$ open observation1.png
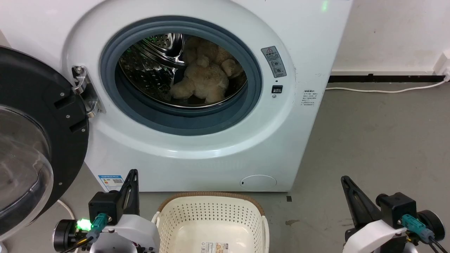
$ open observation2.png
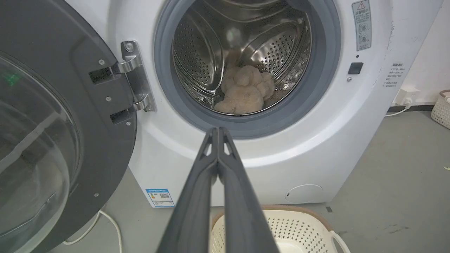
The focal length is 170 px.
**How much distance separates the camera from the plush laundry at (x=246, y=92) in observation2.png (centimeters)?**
About 59.4 centimetres.

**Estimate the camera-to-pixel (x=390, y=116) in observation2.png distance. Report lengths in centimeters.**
About 93.8 centimetres.

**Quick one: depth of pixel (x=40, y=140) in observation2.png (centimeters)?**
About 17.7 centimetres.

